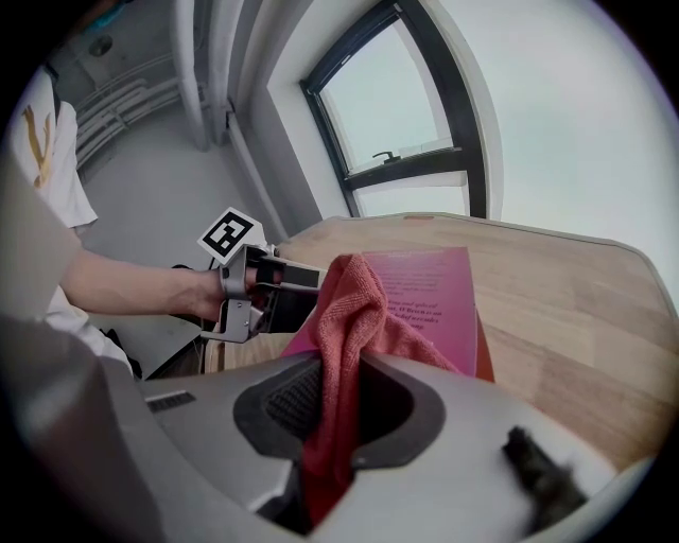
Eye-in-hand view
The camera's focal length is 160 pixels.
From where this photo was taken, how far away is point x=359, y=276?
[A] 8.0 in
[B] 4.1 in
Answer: B
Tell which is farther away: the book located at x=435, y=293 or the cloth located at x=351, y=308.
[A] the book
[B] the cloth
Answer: A
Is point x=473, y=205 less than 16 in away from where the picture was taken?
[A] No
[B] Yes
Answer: A
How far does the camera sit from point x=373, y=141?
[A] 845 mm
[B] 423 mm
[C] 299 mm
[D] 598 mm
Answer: A
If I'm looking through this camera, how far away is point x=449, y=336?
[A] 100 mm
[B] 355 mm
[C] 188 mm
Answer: A
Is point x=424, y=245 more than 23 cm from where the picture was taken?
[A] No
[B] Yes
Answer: B
